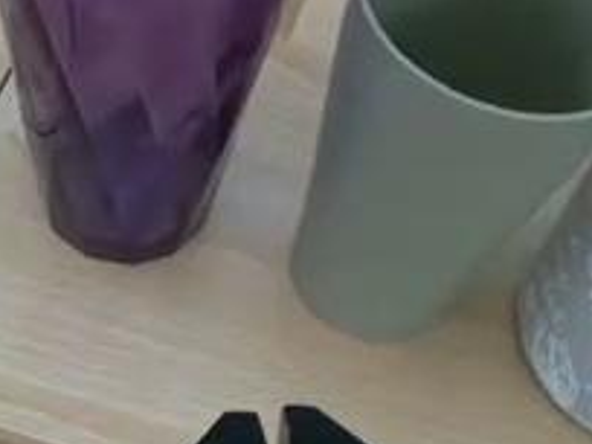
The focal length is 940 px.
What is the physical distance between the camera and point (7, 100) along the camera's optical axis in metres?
0.354

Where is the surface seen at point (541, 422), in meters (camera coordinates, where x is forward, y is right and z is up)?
(0.323, 0.081, -0.068)

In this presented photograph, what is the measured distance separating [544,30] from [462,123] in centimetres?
6.0

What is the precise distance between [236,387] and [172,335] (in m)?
0.028

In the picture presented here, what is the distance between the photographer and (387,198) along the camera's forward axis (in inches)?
10.17

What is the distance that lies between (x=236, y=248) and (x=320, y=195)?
0.059 meters

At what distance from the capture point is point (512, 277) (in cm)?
35.6

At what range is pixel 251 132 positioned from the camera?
368mm

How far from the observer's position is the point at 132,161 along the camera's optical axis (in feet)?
0.881

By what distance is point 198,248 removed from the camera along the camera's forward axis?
33.4 centimetres

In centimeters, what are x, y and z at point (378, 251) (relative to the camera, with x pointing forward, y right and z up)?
(28.0, 2.3, -0.9)

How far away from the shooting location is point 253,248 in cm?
33.9

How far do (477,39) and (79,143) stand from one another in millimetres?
116

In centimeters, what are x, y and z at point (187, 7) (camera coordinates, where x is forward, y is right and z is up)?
(21.8, -2.6, 4.9)

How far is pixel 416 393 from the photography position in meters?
0.320

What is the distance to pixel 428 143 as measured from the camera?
9.25 inches

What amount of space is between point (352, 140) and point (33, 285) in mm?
126

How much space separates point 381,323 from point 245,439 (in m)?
0.225
